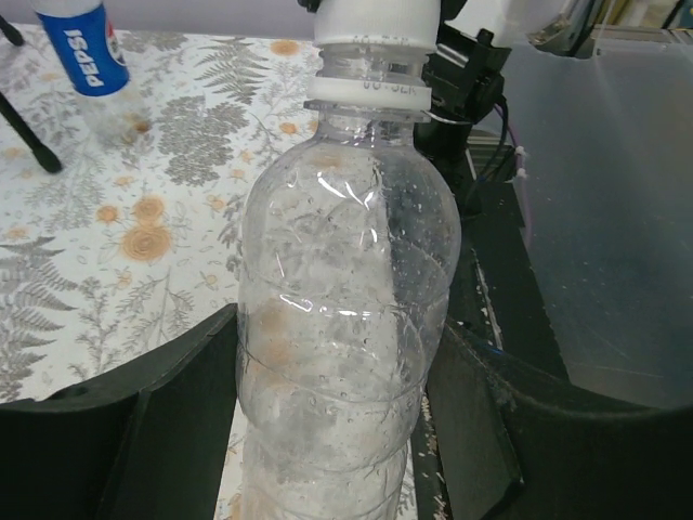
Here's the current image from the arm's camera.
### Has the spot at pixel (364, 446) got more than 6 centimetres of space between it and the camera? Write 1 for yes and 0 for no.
1

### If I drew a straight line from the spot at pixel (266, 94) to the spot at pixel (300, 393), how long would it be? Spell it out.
fifty centimetres

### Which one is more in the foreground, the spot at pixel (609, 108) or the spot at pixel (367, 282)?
the spot at pixel (367, 282)

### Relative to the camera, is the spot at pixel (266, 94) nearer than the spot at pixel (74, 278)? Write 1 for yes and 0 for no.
0

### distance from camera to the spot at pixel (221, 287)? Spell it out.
thirty-eight centimetres

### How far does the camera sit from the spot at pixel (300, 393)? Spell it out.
eleven centimetres

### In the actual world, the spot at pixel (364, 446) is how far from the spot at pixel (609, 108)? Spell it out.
sixty-five centimetres

